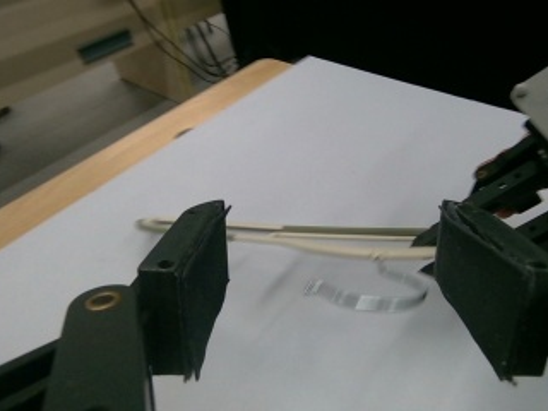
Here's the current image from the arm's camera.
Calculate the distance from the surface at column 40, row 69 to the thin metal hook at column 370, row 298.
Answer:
138.5 cm or so.
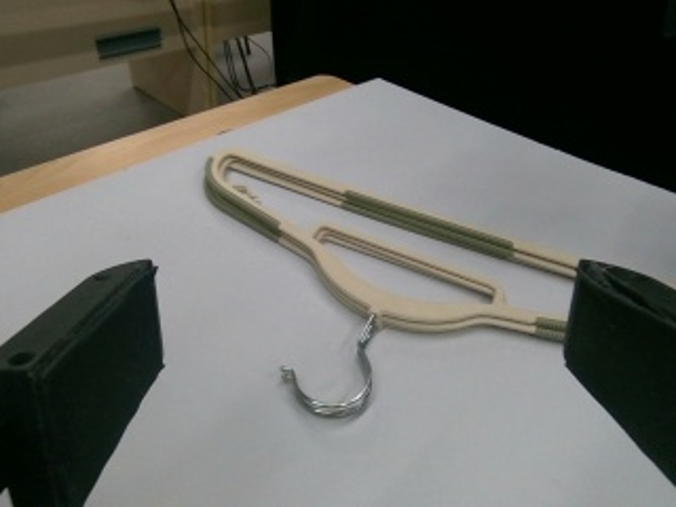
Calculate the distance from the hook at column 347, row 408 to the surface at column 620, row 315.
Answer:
20.5 cm or so.
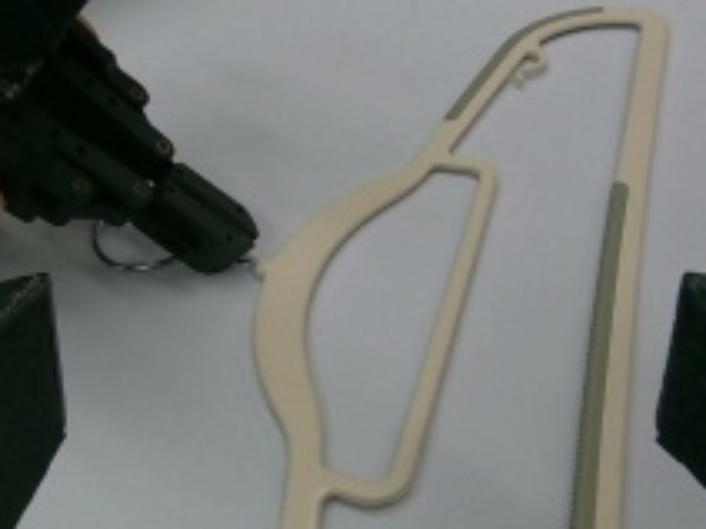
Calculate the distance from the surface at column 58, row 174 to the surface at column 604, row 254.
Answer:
18.8 cm or so.
